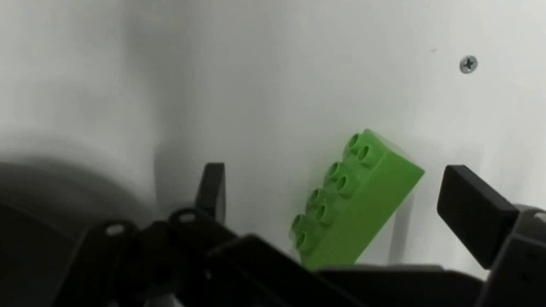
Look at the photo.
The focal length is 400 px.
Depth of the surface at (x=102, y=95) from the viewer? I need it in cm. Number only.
18.2
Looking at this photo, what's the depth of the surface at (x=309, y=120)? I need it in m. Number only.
0.192
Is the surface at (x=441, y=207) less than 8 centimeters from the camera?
no
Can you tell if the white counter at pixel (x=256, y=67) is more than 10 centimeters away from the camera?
yes
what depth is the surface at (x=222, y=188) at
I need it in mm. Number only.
137
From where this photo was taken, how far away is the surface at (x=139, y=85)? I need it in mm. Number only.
182
